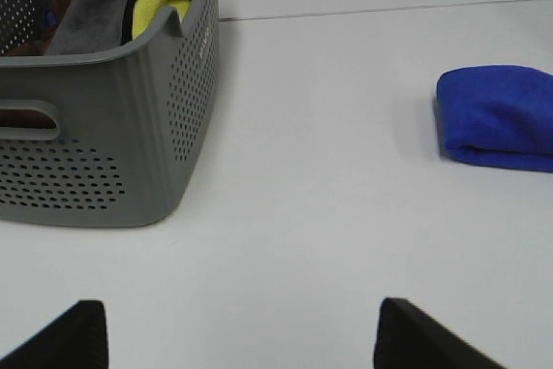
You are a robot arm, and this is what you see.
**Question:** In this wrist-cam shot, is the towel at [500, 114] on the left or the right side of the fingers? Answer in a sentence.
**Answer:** For the towel, it's right.

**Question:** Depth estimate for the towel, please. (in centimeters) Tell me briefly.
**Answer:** Close to 46 centimetres.

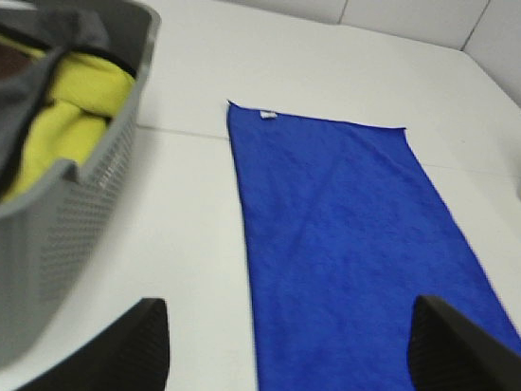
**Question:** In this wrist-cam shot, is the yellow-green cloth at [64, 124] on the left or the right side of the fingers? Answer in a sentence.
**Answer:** For the yellow-green cloth at [64, 124], it's left.

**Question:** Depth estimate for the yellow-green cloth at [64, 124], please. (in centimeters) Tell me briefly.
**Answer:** Close to 43 centimetres.

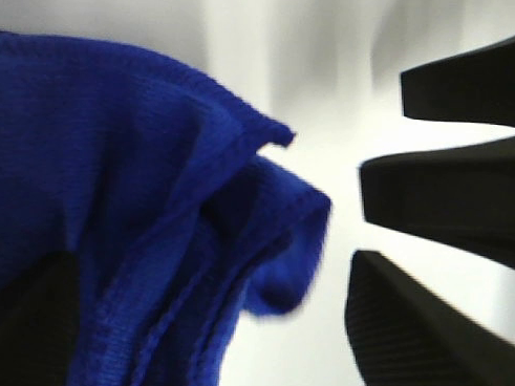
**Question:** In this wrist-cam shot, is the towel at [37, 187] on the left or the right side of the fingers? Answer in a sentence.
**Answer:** For the towel at [37, 187], it's left.

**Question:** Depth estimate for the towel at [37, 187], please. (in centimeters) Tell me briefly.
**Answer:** Close to 12 centimetres.

